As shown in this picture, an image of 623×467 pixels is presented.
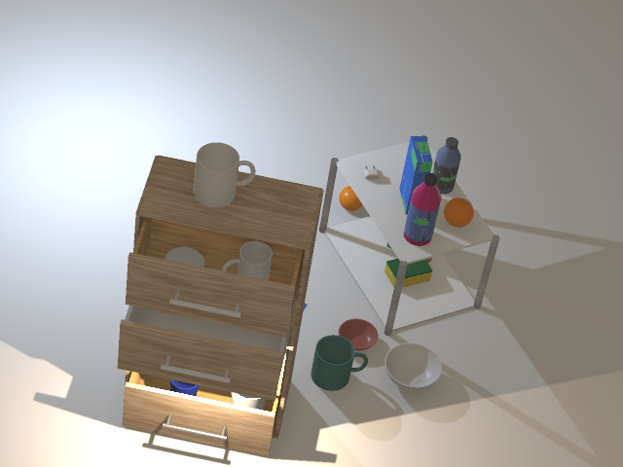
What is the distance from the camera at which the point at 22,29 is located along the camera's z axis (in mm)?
4885

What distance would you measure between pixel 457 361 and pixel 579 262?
19.58 inches

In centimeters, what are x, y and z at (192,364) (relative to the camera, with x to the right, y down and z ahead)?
(-24.6, 27.0, 362.7)

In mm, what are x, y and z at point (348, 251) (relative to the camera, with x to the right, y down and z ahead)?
(92, 45, 4429)

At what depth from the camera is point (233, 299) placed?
138.95 inches

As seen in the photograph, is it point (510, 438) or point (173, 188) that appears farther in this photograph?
point (510, 438)

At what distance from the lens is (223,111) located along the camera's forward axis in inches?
186.95

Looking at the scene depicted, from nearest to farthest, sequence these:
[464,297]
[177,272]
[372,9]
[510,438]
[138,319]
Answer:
[177,272], [138,319], [510,438], [464,297], [372,9]

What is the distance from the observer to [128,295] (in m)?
3.573

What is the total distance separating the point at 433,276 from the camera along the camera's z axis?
4403 millimetres

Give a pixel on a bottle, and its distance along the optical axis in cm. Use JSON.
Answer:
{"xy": [447, 165], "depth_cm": 419.7}

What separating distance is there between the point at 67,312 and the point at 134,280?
696 mm

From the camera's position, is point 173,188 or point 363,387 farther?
point 363,387

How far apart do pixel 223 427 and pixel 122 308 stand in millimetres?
480

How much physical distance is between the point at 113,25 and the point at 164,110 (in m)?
0.371

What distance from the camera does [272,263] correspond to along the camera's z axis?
3.695 metres

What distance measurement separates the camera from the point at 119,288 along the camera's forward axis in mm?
4264

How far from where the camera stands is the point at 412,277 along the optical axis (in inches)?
171.21

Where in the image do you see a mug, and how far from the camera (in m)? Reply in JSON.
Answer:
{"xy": [253, 260], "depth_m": 3.675}
